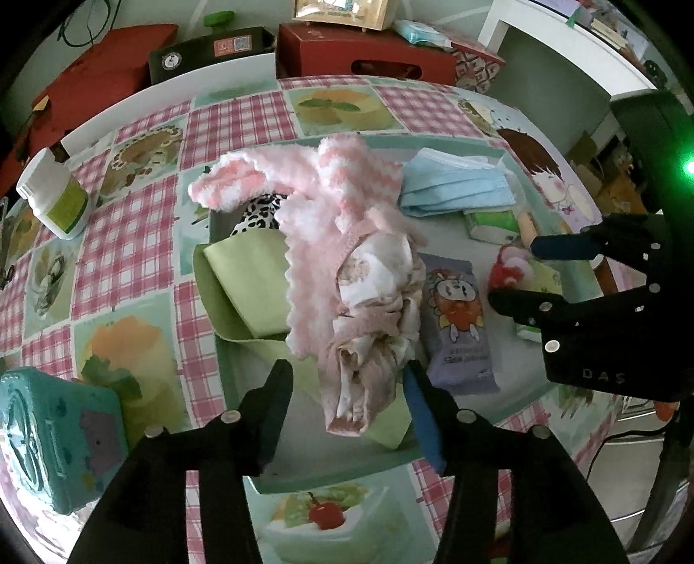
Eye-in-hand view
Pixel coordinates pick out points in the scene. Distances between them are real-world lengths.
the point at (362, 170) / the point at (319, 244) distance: 0.048 metres
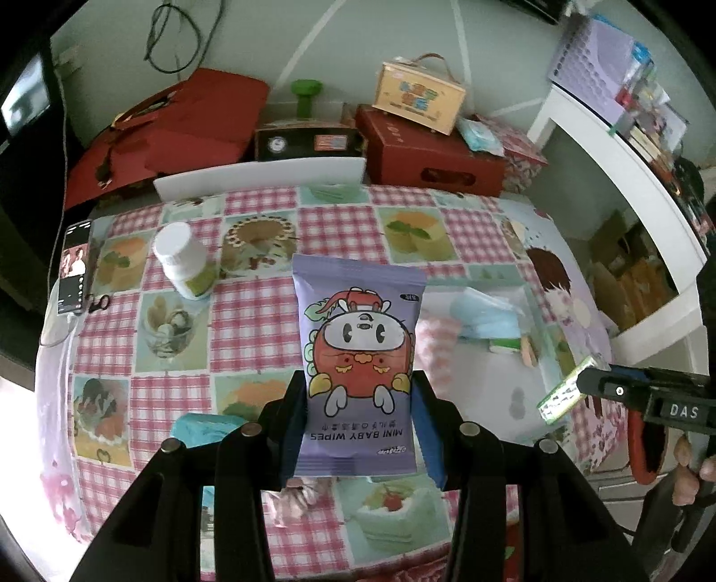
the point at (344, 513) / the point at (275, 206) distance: 0.430 metres
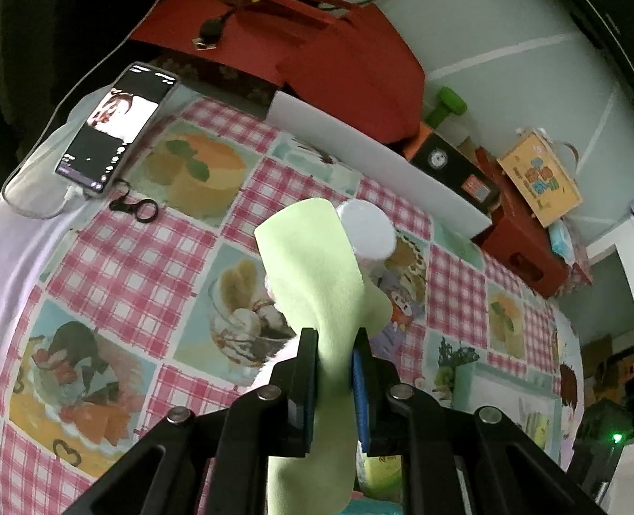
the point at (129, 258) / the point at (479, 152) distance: 0.720 metres
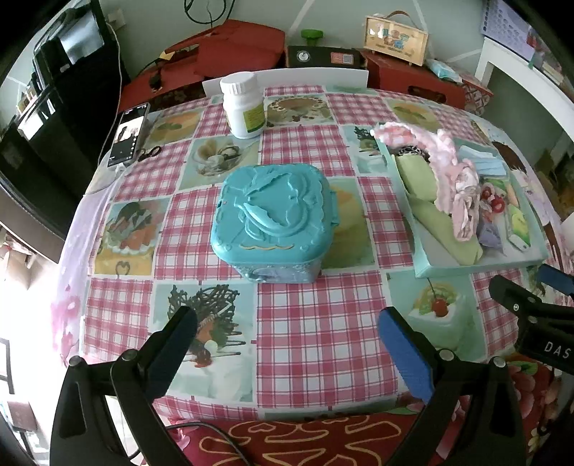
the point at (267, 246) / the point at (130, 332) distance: 0.195 metres
